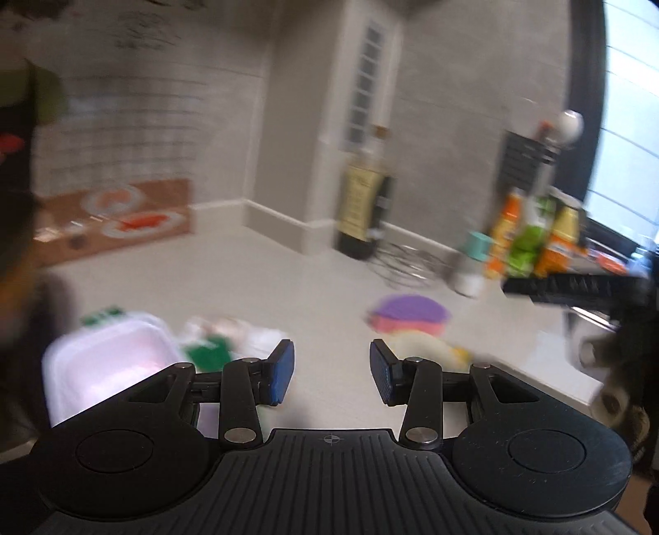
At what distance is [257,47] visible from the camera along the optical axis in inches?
20.25

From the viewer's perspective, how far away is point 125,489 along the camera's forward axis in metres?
0.037

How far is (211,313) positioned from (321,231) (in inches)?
11.85

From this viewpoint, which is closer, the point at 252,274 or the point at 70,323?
the point at 70,323

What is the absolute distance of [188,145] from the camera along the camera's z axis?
0.515 meters

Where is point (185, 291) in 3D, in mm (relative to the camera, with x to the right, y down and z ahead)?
(-209, 31, 409)

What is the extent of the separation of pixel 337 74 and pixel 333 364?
0.483m

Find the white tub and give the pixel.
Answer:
[109,362]

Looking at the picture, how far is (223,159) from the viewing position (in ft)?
1.948

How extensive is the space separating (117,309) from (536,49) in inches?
32.61

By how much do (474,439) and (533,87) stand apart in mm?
643

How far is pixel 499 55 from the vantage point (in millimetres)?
430

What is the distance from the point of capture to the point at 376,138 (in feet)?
1.791

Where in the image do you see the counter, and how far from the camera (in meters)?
(321,288), 0.490 meters

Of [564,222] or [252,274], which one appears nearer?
[252,274]

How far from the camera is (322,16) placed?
1.444ft

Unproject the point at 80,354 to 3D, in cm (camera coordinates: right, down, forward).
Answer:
(-20.6, 7.0, 18.4)

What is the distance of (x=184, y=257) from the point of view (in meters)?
0.499
